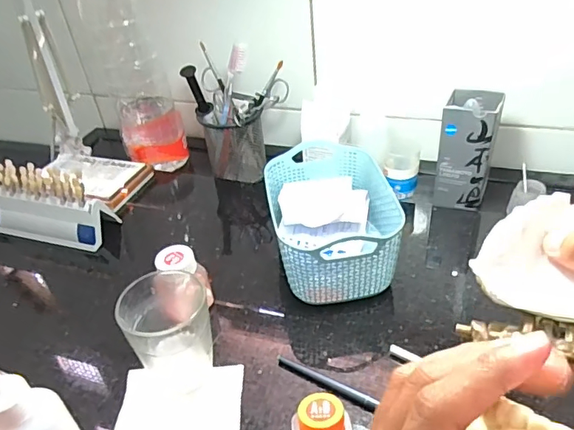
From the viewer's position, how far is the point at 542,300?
0.227 meters

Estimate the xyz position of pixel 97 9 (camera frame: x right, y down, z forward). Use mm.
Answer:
(-240, -259, 620)

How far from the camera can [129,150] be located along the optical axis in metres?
0.697

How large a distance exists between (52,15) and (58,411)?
62.0cm

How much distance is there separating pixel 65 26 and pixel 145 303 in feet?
1.818

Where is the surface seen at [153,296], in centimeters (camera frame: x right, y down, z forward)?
(-11.1, 6.8, 40.7)

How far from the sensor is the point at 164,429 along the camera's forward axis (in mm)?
387

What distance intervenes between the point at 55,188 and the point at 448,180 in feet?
1.502

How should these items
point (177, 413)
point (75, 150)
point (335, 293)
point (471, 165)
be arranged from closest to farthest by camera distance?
1. point (177, 413)
2. point (335, 293)
3. point (471, 165)
4. point (75, 150)

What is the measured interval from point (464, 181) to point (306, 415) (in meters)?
0.364

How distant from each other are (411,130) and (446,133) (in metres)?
0.056

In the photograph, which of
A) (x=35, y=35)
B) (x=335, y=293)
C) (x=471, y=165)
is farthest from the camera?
(x=35, y=35)

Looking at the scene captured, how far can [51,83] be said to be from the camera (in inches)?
26.25

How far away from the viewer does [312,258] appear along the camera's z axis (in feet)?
1.399

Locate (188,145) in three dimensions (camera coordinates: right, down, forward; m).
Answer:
(-0.152, -0.108, 0.760)

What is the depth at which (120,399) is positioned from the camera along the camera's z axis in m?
0.410

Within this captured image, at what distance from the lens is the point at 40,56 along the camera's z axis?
63.7cm

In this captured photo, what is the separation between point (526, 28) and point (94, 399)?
631 millimetres

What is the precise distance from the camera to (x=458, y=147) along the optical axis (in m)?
0.546

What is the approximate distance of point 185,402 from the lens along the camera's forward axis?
15.84 inches

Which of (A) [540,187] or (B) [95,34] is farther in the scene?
(B) [95,34]

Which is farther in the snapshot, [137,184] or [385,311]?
[137,184]
